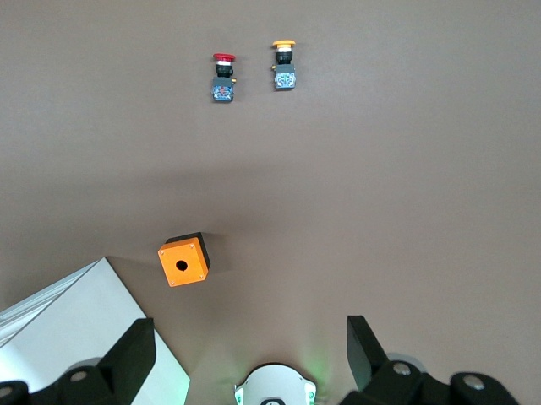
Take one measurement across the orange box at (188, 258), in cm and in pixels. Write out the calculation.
Physical size ≈ 8.7 cm
Edges: (162, 265), (207, 254)
Apparent size = sqrt((207 - 162)^2 + (265 - 254)^2) = 46 px
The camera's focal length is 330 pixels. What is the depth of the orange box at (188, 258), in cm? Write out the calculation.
Distance from the camera = focal length * physical size / apparent size = 330 * 8.7 / 46 = 62.4 cm
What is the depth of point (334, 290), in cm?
69.7
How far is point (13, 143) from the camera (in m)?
0.61
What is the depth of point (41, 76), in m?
0.58
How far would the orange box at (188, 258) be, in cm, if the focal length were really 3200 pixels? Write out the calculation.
Distance from the camera = focal length * physical size / apparent size = 3200 * 8.7 / 46 = 605.2 cm
